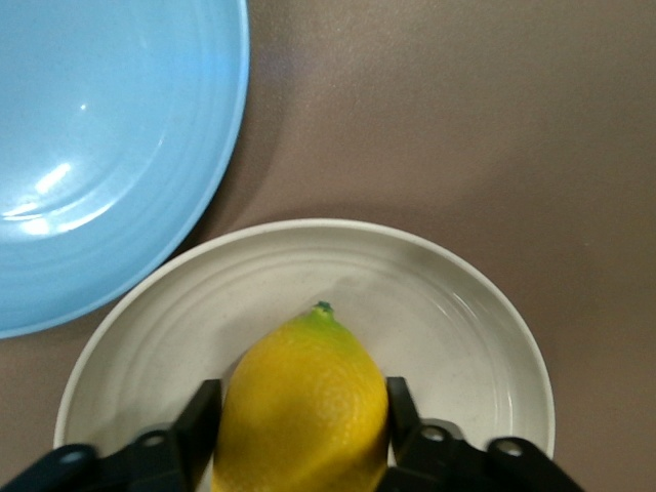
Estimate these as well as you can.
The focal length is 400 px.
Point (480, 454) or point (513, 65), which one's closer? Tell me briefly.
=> Of the two, point (513, 65) and point (480, 454), the one nearest the camera is point (480, 454).
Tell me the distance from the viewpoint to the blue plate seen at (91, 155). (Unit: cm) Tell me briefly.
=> The blue plate seen at (91, 155) lies at roughly 14.1 cm from the camera.
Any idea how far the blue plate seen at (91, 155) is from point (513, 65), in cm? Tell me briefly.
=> A string stretched from the blue plate seen at (91, 155) to point (513, 65) would measure 16.6 cm.
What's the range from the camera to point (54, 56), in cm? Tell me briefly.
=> The range from the camera to point (54, 56) is 13.4 cm.
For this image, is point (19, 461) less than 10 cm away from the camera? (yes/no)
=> no
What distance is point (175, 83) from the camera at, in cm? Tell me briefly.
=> Looking through the camera, point (175, 83) is about 13.6 cm away.
